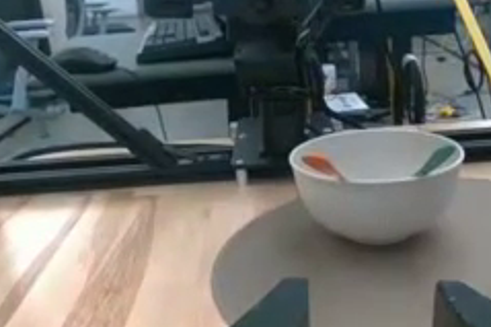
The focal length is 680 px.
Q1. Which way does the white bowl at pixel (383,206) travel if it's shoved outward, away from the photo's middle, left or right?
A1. right

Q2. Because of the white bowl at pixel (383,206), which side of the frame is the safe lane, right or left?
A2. left

